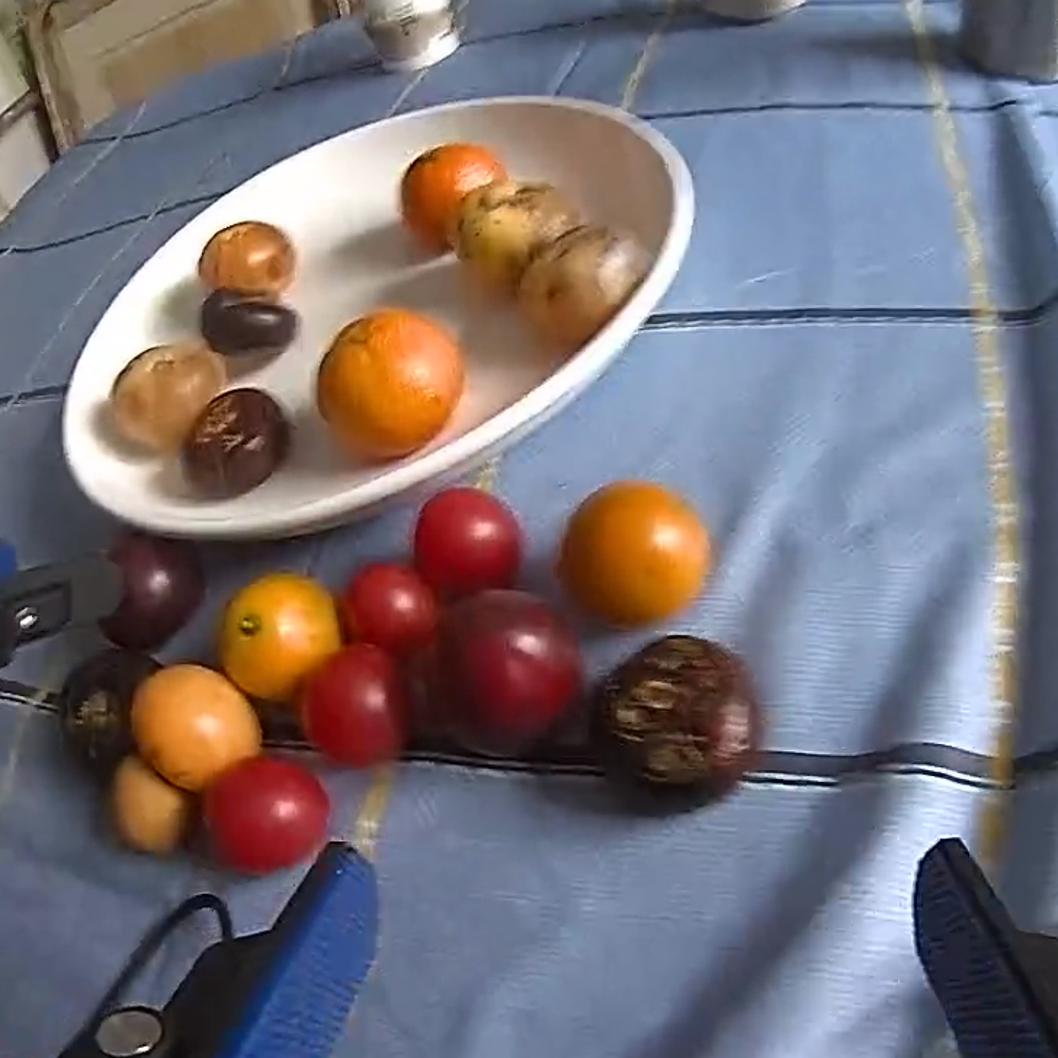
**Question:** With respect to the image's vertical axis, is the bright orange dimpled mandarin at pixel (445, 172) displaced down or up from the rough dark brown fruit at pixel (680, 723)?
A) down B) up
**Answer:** B

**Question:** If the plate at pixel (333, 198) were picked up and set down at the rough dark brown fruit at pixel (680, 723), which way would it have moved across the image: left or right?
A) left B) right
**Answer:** B

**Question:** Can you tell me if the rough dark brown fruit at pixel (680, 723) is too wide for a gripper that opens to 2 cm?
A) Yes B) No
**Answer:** A

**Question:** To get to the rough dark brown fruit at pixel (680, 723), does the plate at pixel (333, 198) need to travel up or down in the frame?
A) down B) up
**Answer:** A

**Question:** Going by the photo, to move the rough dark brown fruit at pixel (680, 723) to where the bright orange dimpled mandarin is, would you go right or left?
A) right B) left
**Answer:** B

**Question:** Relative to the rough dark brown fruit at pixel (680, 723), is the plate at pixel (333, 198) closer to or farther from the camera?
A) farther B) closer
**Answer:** A

